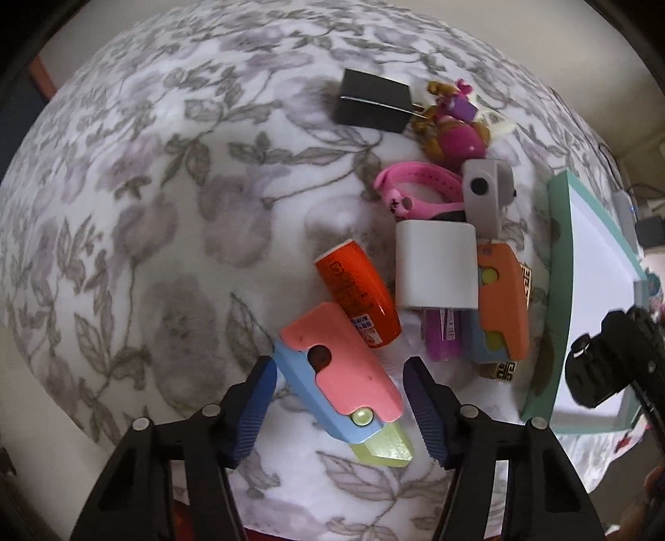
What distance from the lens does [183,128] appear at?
14.2 centimetres

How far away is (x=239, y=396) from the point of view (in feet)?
0.27

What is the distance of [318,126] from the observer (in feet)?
0.50

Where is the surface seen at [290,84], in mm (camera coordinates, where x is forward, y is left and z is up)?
(156, 38, 171)

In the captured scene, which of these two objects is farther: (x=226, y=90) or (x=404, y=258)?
(x=226, y=90)

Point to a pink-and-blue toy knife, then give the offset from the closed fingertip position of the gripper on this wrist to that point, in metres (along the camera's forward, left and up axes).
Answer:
(341, 371), offset (-0.019, -0.002, 0.000)

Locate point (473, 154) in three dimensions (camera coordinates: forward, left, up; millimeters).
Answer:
(130, -88, 89)

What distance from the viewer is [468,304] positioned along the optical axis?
10.6 cm

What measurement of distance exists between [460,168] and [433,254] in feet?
0.27

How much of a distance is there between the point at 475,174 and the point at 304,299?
112mm

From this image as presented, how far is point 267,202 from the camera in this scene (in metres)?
0.14

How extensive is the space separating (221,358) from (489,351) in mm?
145

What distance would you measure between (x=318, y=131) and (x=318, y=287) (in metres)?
0.11

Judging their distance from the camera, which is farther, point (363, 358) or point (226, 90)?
point (226, 90)

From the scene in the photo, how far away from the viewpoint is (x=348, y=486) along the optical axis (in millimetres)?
121

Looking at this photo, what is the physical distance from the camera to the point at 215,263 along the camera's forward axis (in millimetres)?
132

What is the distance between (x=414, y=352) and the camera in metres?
0.14
